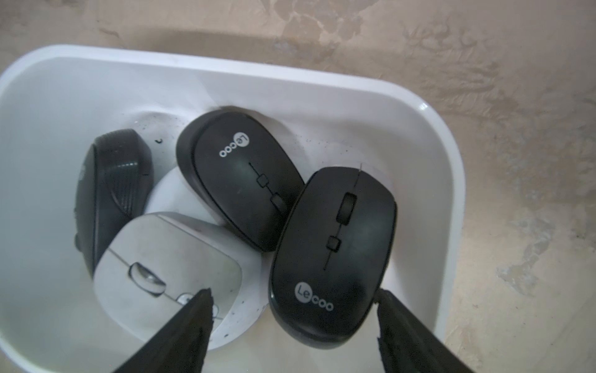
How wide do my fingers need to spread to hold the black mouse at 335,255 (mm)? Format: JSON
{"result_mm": 56}
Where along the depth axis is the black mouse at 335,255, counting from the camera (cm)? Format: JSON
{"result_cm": 10.9}
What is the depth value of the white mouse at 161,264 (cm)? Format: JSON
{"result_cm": 11.5}
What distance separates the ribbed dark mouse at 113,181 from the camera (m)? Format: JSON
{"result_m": 0.130}
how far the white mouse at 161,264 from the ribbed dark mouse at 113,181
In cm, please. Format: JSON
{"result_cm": 6.0}
